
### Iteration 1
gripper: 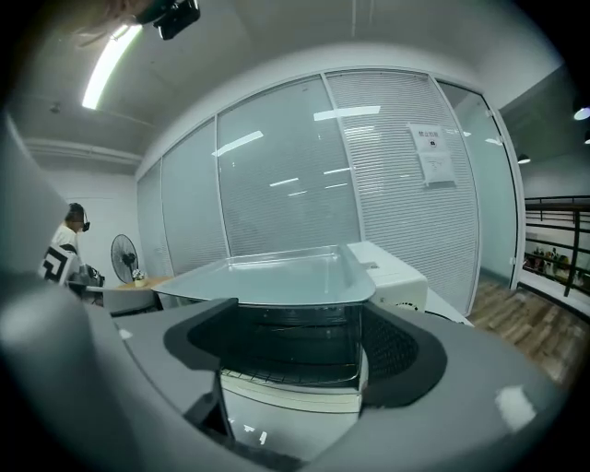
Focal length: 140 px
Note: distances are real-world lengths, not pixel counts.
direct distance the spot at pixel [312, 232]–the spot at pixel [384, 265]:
77.5 centimeters.
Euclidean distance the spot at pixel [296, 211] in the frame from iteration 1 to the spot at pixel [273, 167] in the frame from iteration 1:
37.9 centimeters.
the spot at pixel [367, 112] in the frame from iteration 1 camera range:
74.8 centimeters.

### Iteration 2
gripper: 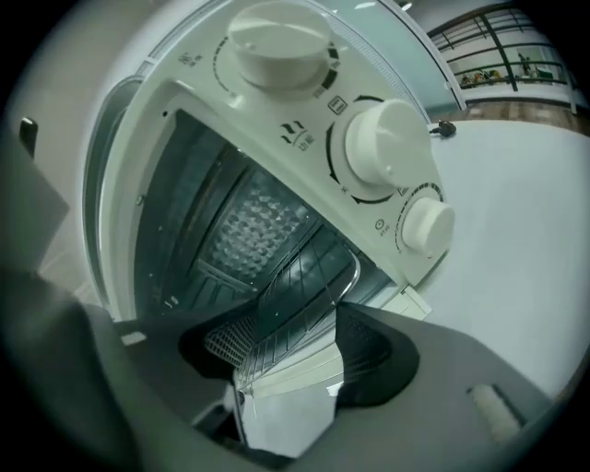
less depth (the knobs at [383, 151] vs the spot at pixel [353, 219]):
The knobs at [383, 151].
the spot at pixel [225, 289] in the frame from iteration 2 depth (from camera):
33.8 centimeters.
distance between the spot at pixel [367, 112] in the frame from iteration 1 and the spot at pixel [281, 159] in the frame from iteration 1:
74.7 centimeters.
